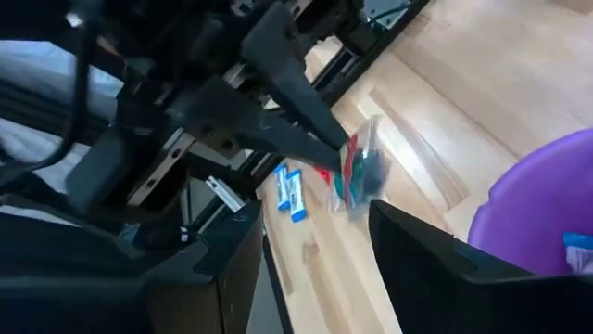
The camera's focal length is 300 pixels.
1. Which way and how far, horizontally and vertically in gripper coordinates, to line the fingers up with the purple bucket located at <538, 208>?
Go 16.8 centimetres right and 5.1 centimetres down.
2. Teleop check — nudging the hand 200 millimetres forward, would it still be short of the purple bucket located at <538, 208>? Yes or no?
No
